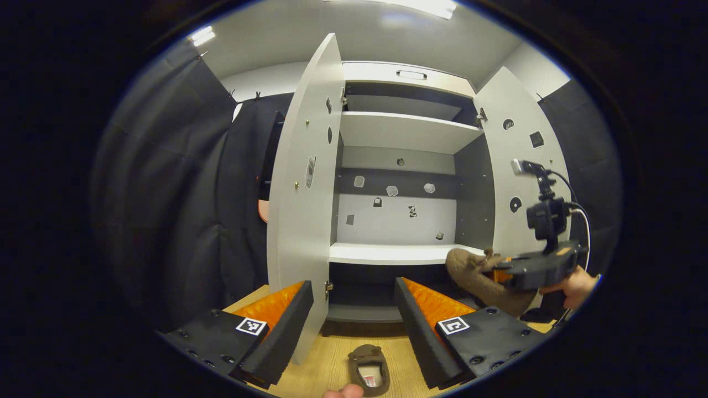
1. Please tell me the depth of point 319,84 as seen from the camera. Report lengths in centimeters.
25.2
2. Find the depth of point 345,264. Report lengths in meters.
0.657
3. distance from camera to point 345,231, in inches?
28.9
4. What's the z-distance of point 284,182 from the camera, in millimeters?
182
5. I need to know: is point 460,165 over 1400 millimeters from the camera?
No
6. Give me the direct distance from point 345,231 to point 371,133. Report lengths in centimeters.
46.8
